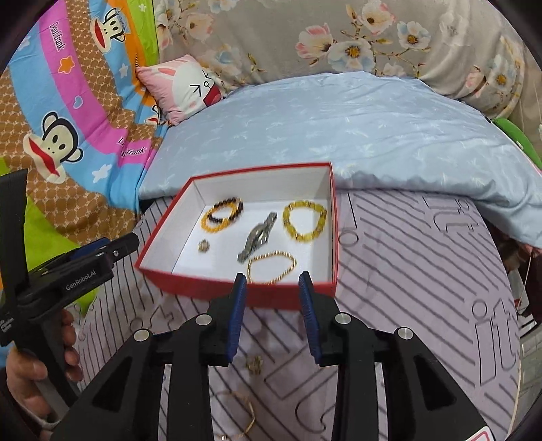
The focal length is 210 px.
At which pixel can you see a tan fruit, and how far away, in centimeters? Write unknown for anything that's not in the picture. unknown
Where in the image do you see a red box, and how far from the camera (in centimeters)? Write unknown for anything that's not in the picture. column 269, row 296, 18.5 cm
